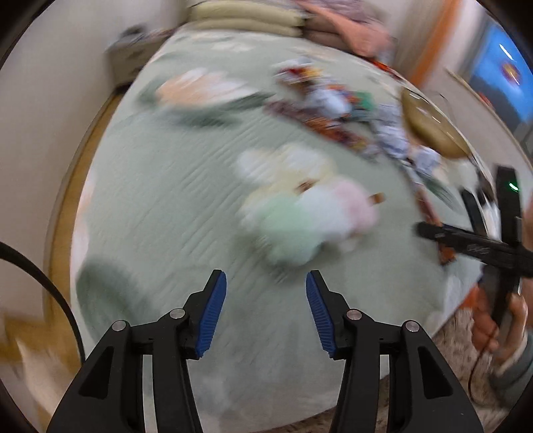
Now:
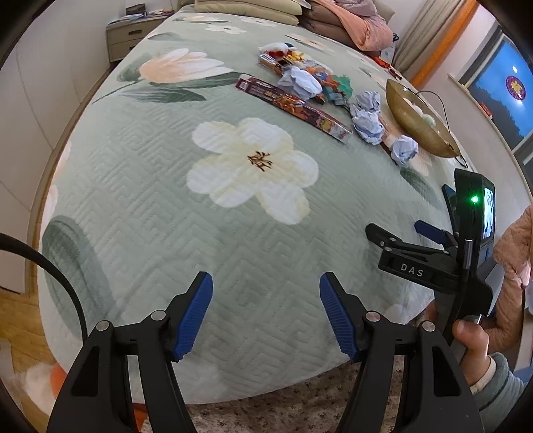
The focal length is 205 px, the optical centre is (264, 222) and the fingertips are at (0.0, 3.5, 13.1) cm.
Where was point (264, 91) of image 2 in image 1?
[294, 114]
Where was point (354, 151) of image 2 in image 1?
[385, 168]
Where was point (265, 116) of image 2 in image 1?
[301, 140]
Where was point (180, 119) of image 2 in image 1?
[219, 147]
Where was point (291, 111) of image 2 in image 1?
[322, 132]
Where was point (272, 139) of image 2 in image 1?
[315, 165]
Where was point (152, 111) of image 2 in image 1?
[186, 138]
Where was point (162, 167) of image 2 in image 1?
[214, 199]
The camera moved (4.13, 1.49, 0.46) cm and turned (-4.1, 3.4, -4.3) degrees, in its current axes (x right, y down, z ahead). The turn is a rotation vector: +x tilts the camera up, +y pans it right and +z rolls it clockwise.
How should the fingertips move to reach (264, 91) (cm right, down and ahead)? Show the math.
Match in image 1: (294, 114)
Lens distortion: too large to triangulate
Depth by eye: about 23.9 cm
Right of the camera: about 0.1 cm
Down from the camera: about -17.9 cm
Offset = (right, down, depth) - fingertips = (0.1, -17.9, 23.9) - (0.0, 3.5, 13.1) = (0.1, -21.4, 10.8) cm
Between the fingers? no
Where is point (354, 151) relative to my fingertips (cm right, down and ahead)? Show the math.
Match in image 1: (385, 168)
Lens distortion: too large to triangulate
Depth by eye: about 25.3 cm
Right of the camera: about 12.6 cm
Down from the camera: about -9.9 cm
Offset = (right, down, depth) - fingertips = (12.6, -9.9, 25.3) - (0.0, 3.5, 13.1) = (12.6, -13.4, 12.2) cm
Between the fingers? no
